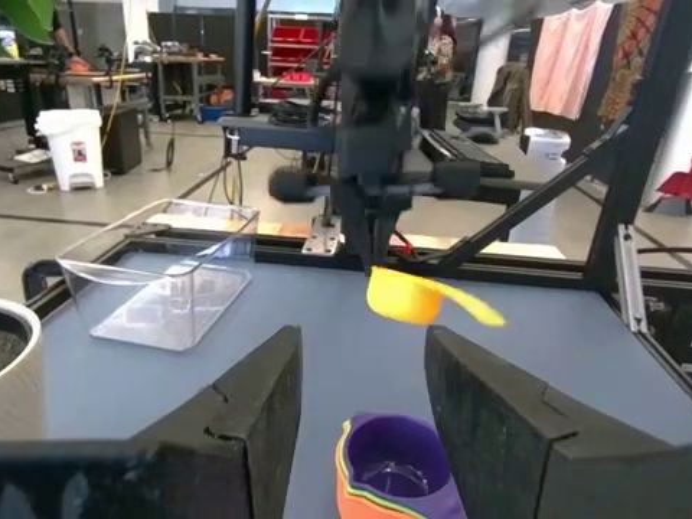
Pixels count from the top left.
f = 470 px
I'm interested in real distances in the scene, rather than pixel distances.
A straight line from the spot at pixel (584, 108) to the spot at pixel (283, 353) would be 187.9 inches long.
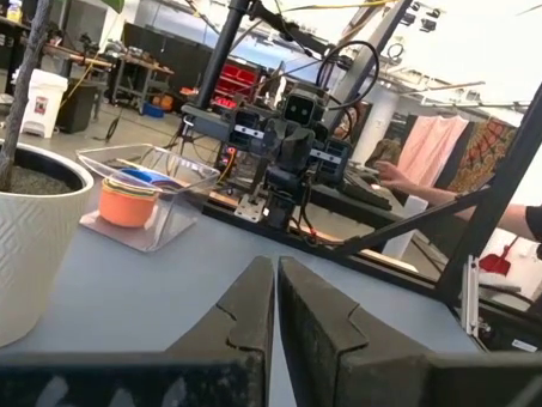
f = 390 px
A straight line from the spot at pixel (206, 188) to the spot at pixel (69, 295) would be 13.1 inches long.
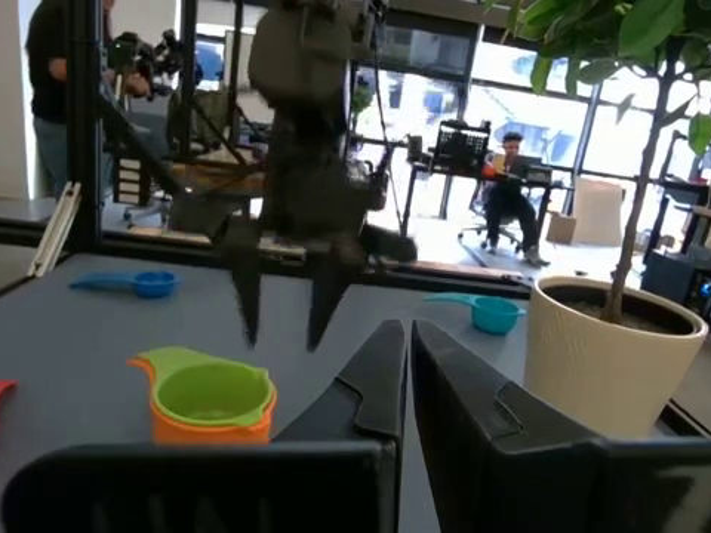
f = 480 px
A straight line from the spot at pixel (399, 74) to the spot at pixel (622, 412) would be 165.4 inches long.
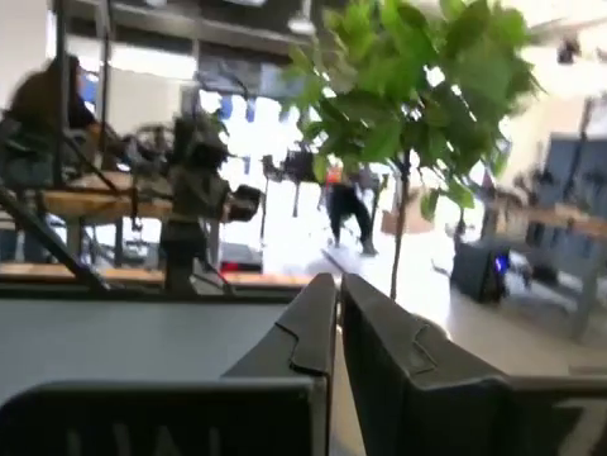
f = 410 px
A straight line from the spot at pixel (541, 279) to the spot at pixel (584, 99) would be 68.7 inches long.
